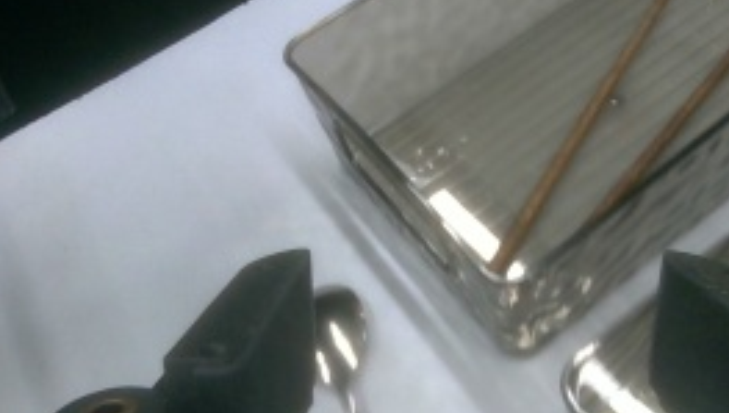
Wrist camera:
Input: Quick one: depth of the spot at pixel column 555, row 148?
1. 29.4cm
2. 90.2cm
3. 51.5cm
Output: 1
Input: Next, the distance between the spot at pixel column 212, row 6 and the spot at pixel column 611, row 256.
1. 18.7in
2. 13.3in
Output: 2
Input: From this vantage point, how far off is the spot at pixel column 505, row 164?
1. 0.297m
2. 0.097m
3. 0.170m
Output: 1
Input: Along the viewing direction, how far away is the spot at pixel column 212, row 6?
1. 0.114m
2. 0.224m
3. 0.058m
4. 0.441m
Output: 4
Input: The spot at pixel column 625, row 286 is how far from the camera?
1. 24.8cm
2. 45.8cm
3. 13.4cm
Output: 1
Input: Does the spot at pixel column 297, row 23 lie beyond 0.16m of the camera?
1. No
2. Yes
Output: 2
